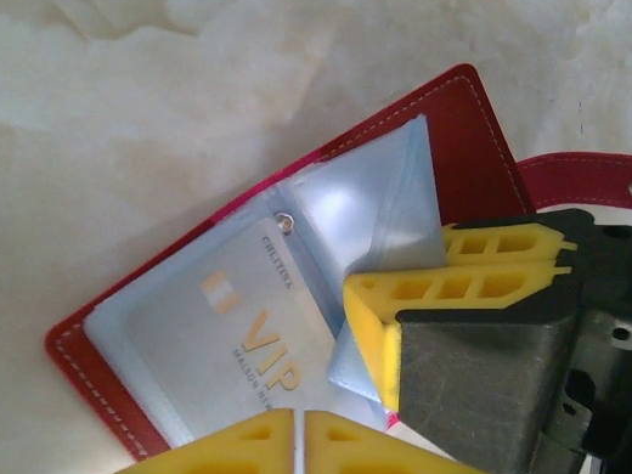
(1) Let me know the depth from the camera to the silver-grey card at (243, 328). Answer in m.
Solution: About 0.143 m.
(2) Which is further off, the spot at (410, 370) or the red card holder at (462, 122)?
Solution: The red card holder at (462, 122).
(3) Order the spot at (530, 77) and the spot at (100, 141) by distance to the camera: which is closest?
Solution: The spot at (100, 141).
